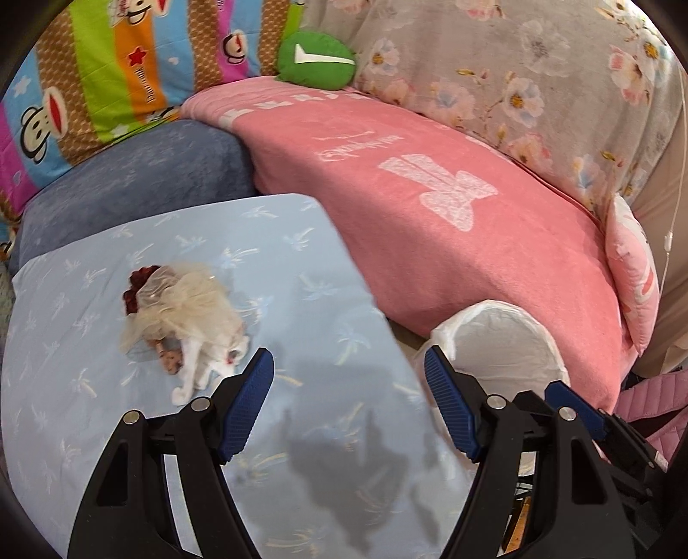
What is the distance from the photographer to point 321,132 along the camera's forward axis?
54.5cm

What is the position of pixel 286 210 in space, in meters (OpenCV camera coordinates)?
(-0.104, -0.115, 0.413)

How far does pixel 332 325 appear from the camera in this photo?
0.979 feet

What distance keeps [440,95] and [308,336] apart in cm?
98.6

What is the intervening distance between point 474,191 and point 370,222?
0.26 metres

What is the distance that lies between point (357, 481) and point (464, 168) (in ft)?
2.19

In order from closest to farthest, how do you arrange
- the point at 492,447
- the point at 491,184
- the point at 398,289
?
the point at 492,447 → the point at 398,289 → the point at 491,184

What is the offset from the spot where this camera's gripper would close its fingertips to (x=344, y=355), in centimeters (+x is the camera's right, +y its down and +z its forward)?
(-0.6, 4.6, 14.8)

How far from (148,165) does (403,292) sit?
2.237ft

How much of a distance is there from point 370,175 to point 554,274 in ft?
1.31

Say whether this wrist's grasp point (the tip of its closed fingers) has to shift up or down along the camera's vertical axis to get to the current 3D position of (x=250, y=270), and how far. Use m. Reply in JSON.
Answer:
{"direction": "up", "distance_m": 0.049}

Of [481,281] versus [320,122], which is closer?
[481,281]

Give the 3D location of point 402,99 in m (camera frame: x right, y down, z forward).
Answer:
(0.219, -0.762, 0.906)

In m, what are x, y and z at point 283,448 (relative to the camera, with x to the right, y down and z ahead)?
(-0.061, 0.154, 0.202)

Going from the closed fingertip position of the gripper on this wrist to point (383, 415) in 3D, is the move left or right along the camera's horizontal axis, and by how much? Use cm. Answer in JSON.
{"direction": "right", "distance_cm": 3.4}

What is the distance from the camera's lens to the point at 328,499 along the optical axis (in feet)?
0.58

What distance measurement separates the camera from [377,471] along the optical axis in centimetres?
20.3

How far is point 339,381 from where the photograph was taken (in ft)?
0.84

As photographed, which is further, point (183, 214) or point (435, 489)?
point (183, 214)

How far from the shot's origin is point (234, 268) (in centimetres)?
32.1

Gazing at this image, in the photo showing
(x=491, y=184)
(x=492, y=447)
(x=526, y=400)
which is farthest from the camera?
(x=491, y=184)

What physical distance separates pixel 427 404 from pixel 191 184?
682 millimetres

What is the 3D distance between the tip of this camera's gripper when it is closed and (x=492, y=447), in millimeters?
86

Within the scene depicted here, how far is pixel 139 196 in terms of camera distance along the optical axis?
441 millimetres

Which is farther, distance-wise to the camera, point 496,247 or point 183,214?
point 496,247

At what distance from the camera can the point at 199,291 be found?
20.9 centimetres

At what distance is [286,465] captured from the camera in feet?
0.63
